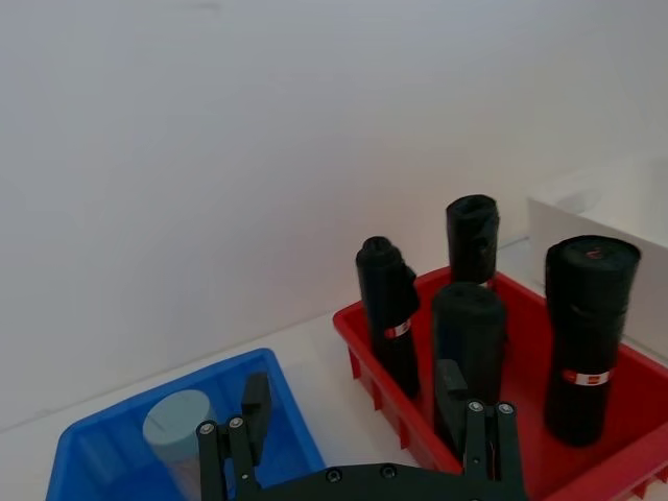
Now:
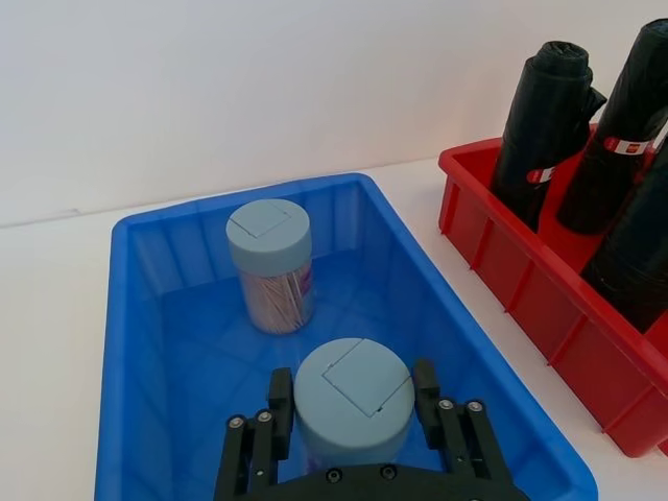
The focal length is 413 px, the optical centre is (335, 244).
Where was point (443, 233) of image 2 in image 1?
[355, 377]
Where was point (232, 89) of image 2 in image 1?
[166, 290]
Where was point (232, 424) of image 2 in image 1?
on the gripper
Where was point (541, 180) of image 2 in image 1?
[397, 334]
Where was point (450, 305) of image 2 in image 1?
[313, 465]
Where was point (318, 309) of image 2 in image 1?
hidden
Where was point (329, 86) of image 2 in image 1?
[246, 270]
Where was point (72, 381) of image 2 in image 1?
out of view
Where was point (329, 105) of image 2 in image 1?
[250, 284]
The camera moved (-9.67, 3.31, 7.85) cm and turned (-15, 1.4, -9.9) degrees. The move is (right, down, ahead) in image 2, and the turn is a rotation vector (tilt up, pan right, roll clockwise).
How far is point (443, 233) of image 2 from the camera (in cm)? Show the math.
Match in image 1: (355, 377)
Lens distortion: small
Corrected for the turn = (355, 377) rotated by (15, -1.4, 9.9) degrees = (331, 266)
Shift in x = 331 - 443 = -112 px
Pixels from centre = 331 - 335 = -4 px
Depth = (focal length · move right - pixels from centre · move ahead) / shift = (413 · (-9.67) - (-4) · 7.85) / (-112) = (-3993.71 - (-31.4)) / (-112) = -3962.31 / (-112) = 35.4 cm
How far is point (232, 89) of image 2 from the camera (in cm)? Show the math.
Match in image 1: (166, 290)
Lens distortion: small
Corrected for the turn = (166, 290) rotated by (15, -1.4, 9.9) degrees = (155, 150)
Shift in x = 155 - 232 = -77 px
Pixels from centre = 155 - 335 = -180 px
Depth = (focal length · move right - pixels from centre · move ahead) / shift = (413 · (-9.67) - (-180) · 7.85) / (-77) = (-3993.71 - (-1413)) / (-77) = -2580.71 / (-77) = 33.5 cm
